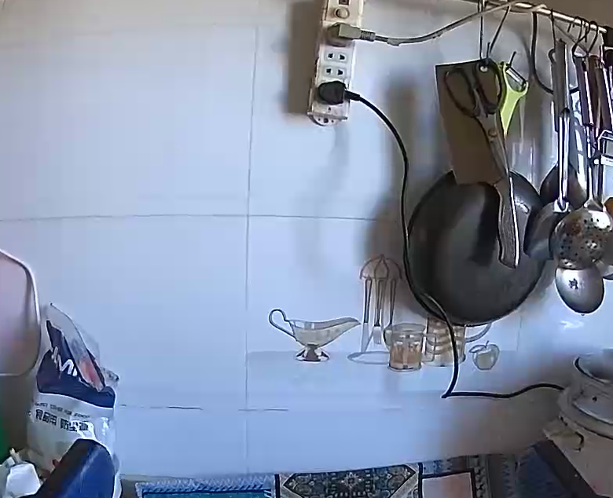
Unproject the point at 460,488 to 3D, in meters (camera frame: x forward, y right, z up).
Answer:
(0.717, 0.263, -0.402)

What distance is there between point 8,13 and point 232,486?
87.4 cm

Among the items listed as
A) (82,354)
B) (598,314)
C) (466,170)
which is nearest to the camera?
(82,354)

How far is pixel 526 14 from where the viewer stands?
0.688 meters

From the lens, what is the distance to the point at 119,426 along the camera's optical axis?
2.279 feet

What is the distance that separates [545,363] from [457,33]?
56.9 centimetres

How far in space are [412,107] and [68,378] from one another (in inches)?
24.30

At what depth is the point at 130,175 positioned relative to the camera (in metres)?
0.671

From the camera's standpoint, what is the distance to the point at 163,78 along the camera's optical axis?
66.3cm

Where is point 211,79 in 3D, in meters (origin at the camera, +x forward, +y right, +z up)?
(0.669, -0.138, 0.250)

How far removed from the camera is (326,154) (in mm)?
691

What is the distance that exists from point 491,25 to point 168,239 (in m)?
0.611

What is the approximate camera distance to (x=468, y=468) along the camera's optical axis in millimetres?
736

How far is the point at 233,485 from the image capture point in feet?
2.293

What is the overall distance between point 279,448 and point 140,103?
574 mm

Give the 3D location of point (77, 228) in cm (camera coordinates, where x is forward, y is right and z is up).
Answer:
(66.9, -34.3, 3.7)

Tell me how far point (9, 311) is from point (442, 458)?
2.503 feet

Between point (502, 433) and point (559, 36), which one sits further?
point (502, 433)

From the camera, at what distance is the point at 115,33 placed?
65.0 cm

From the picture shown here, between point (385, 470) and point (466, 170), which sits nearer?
point (466, 170)

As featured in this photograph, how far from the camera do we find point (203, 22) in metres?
0.660

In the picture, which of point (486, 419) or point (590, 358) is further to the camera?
point (486, 419)

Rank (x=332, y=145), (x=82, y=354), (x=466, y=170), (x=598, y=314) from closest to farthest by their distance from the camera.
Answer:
(x=82, y=354) → (x=466, y=170) → (x=332, y=145) → (x=598, y=314)
